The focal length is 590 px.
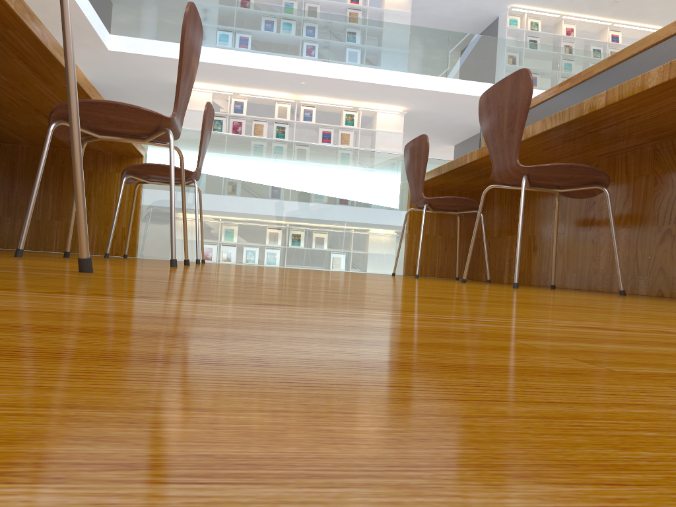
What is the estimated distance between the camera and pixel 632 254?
2.25 meters

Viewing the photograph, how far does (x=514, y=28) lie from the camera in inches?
403

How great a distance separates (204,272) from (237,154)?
2.44 m

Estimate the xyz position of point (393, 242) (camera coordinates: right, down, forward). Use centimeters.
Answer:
(35, -7, 370)

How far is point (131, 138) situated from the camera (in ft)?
5.32

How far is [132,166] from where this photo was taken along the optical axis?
241 cm

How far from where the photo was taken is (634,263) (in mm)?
2238

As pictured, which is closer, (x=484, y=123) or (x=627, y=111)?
(x=627, y=111)

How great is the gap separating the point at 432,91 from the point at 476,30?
11.0 feet

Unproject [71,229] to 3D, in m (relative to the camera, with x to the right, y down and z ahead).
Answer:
(-0.81, -0.07, 1.78)

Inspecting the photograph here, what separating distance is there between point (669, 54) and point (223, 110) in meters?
8.39

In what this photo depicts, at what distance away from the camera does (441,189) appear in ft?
12.0

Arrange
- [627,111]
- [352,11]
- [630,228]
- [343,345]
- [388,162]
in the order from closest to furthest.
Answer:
[343,345] → [627,111] → [630,228] → [388,162] → [352,11]

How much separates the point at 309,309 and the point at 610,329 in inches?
7.9

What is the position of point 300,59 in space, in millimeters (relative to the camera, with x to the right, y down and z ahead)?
(-546, -2786, 8417)

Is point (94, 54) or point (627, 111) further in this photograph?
point (94, 54)

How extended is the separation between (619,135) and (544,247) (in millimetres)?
918

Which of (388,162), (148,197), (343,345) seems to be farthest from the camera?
(388,162)

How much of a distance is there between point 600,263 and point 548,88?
24.9ft

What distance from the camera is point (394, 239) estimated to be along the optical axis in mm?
3703

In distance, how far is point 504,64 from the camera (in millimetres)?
9080

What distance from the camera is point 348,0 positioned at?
9.78 m

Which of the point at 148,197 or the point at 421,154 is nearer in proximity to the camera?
the point at 421,154
